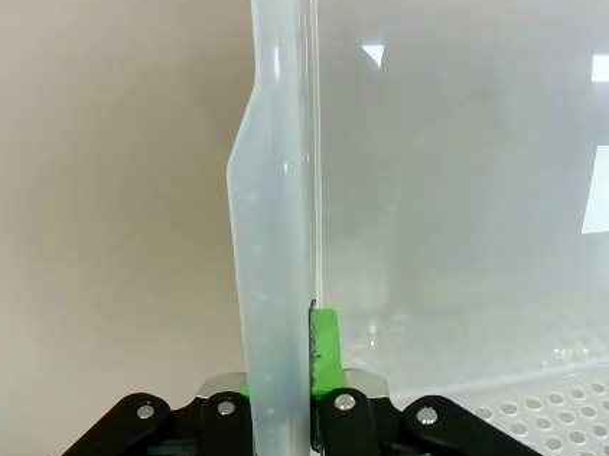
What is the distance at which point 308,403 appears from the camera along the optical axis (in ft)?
0.377

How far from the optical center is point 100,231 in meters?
0.260

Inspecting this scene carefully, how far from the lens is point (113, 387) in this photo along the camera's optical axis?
0.314 meters

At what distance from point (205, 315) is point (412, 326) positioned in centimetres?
10.7

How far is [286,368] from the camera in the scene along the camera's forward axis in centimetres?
11.1

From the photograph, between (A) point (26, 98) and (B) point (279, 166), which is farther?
(A) point (26, 98)

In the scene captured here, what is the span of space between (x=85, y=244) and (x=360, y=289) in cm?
14.7

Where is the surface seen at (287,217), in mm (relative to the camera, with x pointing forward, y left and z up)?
(103, 3, 2)

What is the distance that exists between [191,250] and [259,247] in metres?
0.161

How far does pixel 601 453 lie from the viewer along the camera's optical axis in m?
0.182

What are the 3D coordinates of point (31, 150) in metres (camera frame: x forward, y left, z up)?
(0.246, 0.143, 0.040)

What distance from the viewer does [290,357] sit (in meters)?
0.111

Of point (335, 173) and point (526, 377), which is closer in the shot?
point (335, 173)

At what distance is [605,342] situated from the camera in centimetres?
25.3

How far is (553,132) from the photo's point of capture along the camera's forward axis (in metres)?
0.210

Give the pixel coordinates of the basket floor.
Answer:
(502,171)

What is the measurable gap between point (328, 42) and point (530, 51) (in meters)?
0.084
